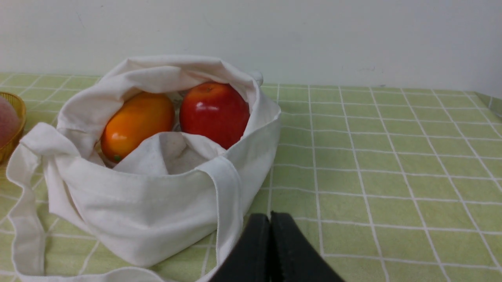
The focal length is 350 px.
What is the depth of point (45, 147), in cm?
27.5
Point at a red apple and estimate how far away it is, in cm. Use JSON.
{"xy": [215, 109], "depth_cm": 35.2}
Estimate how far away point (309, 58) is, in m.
0.525
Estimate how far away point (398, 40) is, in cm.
49.8
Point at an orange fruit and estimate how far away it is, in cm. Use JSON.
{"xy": [143, 118], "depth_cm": 34.9}
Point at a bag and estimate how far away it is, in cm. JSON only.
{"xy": [150, 204], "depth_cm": 26.5}
